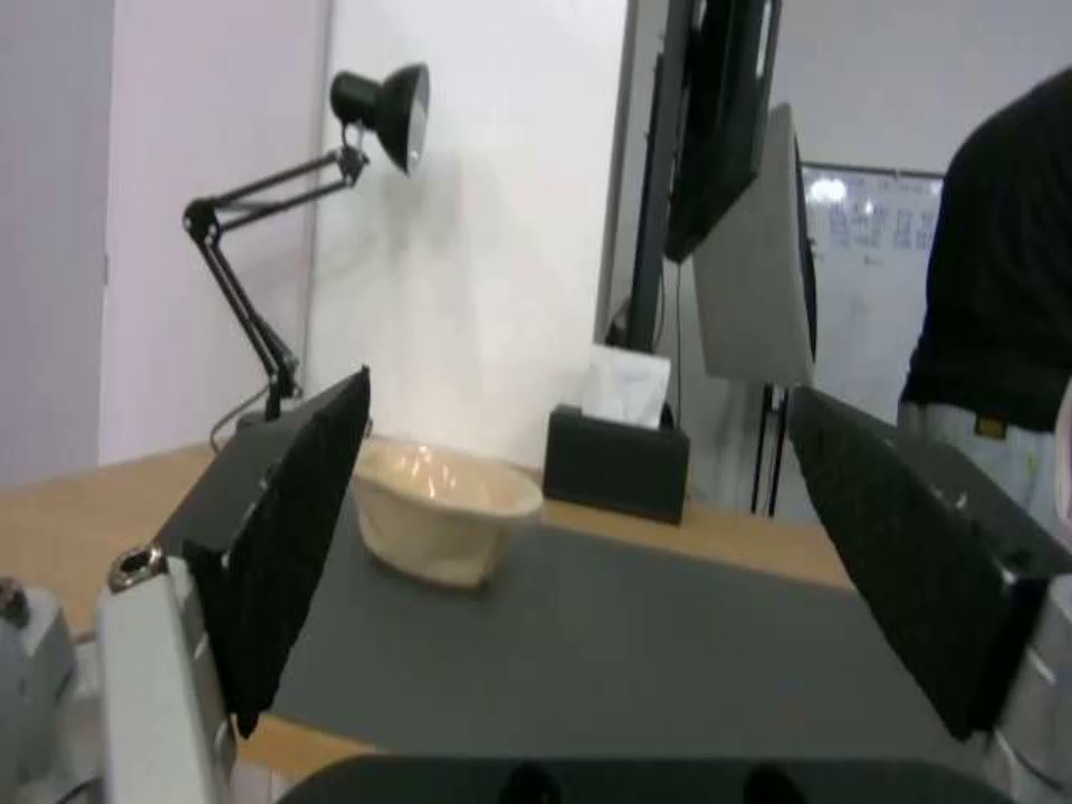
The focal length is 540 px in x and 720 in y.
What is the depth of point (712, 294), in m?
2.117
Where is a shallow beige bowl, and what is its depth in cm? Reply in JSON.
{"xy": [443, 510], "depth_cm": 43.2}
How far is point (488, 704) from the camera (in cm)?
34.0
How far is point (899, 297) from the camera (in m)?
2.566
